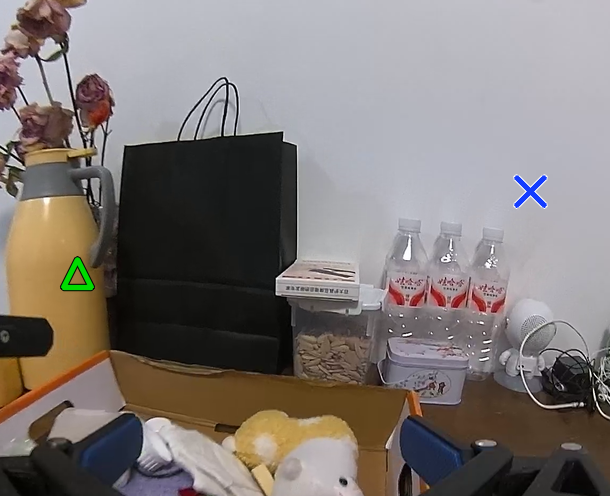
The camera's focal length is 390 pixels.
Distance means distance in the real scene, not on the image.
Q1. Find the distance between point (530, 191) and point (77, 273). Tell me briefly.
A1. The Euclidean distance from point (530, 191) to point (77, 273) measures 65.5 centimeters.

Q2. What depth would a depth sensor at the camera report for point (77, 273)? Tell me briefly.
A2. Looking through the camera, point (77, 273) is about 42.9 centimeters away.

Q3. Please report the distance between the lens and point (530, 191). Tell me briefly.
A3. Point (530, 191) lies at roughly 55.2 centimeters from the camera.

